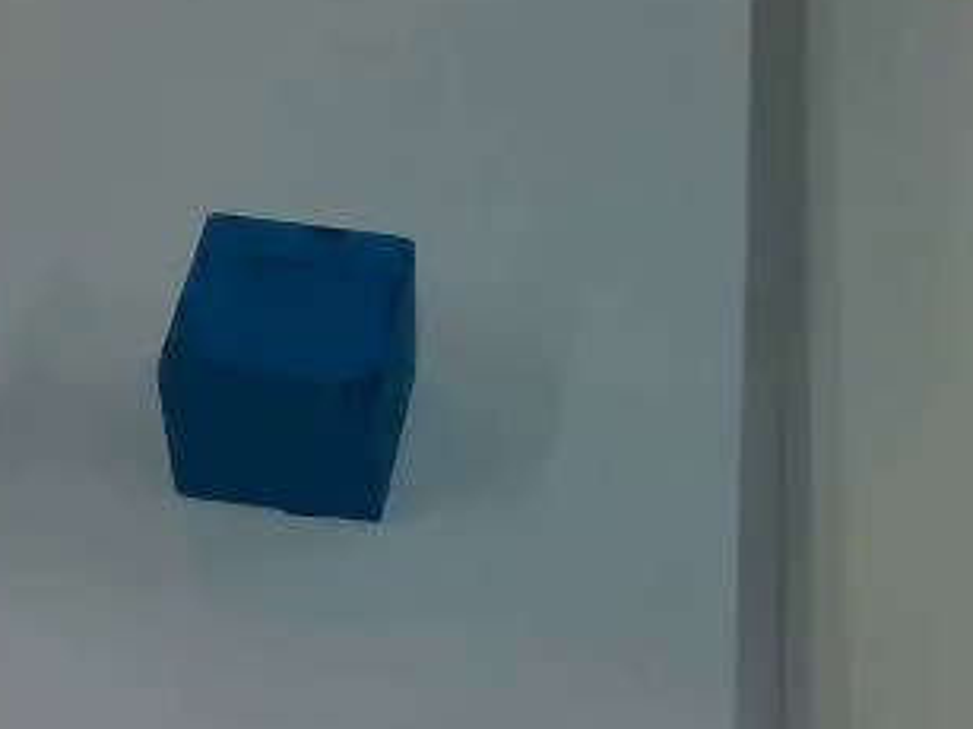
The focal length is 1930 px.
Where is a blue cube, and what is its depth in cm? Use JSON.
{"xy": [286, 366], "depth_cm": 41.7}
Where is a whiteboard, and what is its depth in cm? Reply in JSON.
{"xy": [112, 23], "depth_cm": 56.7}
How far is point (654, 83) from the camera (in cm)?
55.0
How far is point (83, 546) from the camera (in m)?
0.45
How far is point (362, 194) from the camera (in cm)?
52.2
